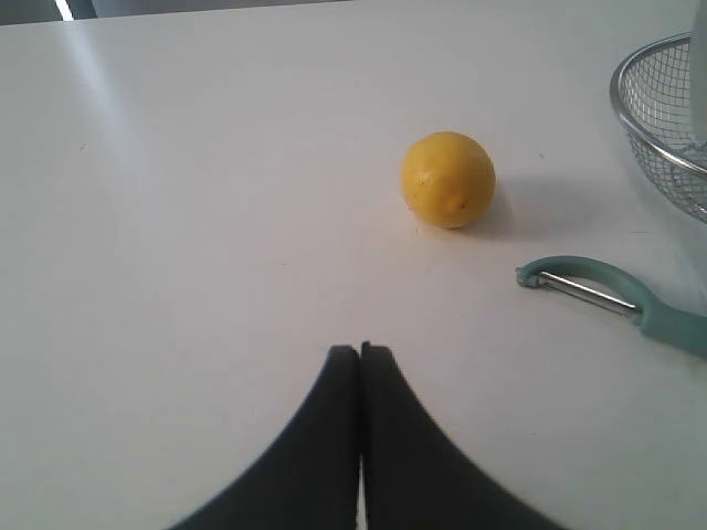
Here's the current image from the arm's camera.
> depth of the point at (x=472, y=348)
26.7 centimeters
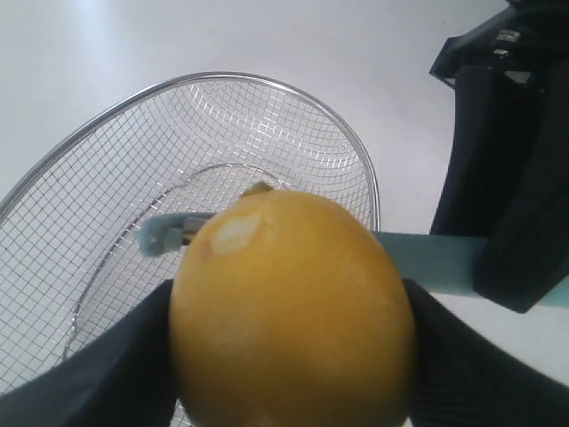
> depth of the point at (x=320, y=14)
50.5 centimeters
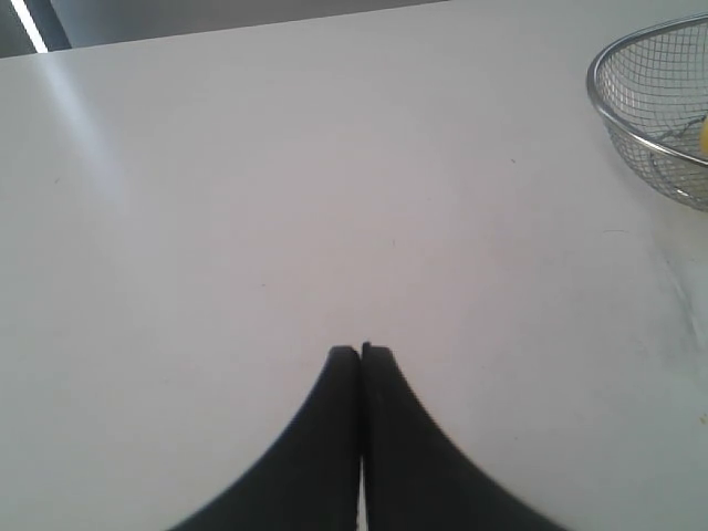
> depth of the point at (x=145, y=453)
24.1 centimeters
